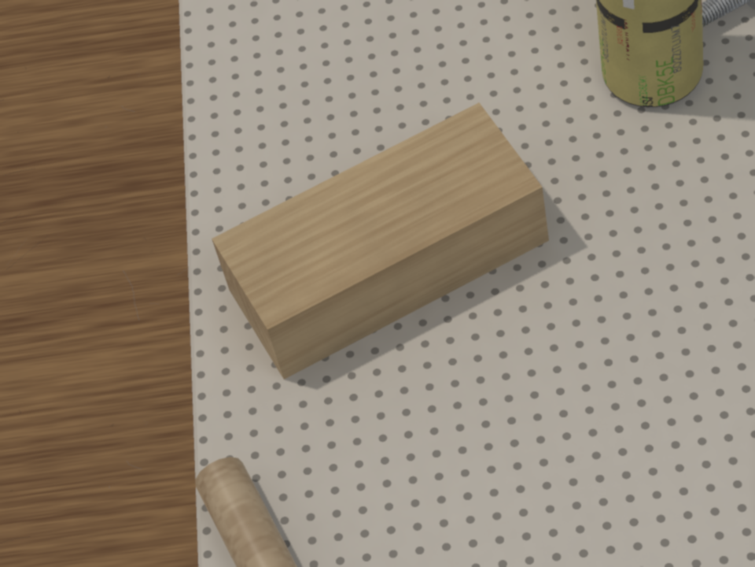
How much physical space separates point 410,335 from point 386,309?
18 millimetres

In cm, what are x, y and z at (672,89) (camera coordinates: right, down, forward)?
(15.2, -10.0, 114.9)

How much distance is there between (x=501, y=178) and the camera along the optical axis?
1.094 m

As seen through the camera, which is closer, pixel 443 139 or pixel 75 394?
pixel 443 139

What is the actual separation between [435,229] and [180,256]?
0.990m

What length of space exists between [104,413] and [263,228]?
90.0cm

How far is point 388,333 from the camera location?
110.8 centimetres

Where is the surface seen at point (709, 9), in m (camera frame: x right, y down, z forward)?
(0.175, -0.144, 1.173)

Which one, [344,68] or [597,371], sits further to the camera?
[344,68]

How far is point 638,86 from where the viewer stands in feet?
3.760

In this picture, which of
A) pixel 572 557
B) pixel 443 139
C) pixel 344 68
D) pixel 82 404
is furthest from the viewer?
pixel 82 404

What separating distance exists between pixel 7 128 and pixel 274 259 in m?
1.129

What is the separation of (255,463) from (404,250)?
12.5cm

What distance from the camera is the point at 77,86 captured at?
7.155 ft

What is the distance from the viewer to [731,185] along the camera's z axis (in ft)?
3.706

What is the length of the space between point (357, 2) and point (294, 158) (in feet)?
0.359

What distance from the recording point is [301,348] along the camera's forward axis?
3.572 ft

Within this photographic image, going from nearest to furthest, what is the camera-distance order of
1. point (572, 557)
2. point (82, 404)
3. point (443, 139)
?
point (572, 557), point (443, 139), point (82, 404)

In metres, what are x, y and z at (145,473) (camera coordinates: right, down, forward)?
(-0.201, 0.164, 1.926)

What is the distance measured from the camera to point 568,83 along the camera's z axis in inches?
46.46

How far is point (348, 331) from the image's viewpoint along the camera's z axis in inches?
43.21

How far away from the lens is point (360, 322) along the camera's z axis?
3.600ft
